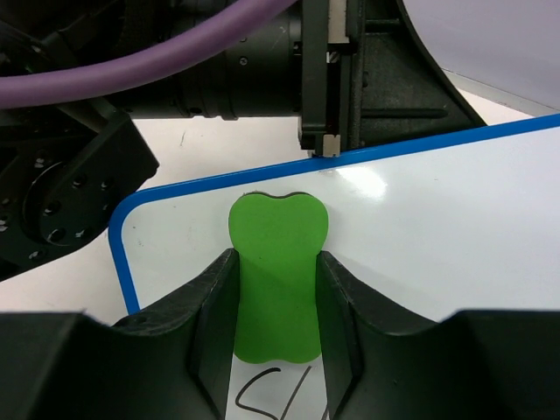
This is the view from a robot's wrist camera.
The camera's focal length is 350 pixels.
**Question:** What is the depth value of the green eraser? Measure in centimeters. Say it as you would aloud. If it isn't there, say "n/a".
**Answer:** fourteen centimetres

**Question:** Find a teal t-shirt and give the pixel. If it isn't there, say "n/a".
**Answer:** n/a

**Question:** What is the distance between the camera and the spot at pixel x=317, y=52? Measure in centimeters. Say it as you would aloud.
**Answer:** thirteen centimetres

